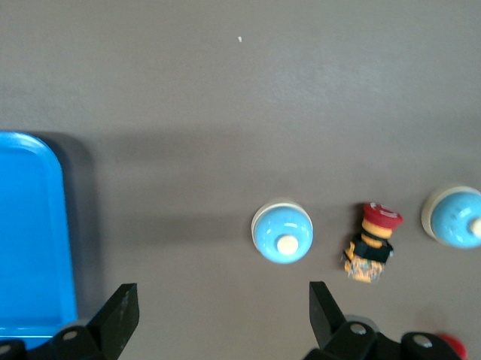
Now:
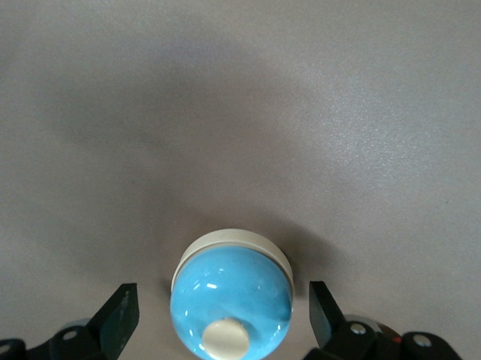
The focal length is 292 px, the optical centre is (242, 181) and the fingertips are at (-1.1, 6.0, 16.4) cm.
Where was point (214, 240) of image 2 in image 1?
[263, 210]
